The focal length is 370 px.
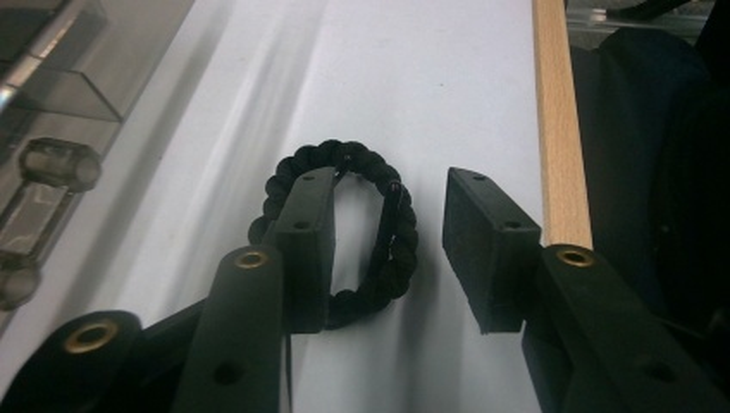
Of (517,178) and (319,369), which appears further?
(517,178)

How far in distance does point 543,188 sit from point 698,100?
0.187 metres

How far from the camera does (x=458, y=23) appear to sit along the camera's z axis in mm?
164

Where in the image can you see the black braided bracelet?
(340,233)

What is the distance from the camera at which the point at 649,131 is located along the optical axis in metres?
0.224

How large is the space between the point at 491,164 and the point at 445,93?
0.036 m

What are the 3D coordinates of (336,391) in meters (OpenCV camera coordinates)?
(-0.007, 0.049, 0.097)

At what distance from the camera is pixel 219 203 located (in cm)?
12.6

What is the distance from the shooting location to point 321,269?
2.89 inches

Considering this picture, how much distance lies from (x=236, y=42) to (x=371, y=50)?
2.38 inches

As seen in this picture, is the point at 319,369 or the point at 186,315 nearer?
the point at 186,315

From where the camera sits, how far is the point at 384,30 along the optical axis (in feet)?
0.539

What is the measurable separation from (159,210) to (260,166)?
0.037 metres

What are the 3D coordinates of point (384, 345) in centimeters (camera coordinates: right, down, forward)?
(0.6, 3.8, 10.2)

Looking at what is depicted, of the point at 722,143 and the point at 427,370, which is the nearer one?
the point at 427,370

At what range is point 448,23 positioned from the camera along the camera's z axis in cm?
16.4

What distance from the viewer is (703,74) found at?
251mm

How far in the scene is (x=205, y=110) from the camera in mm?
146
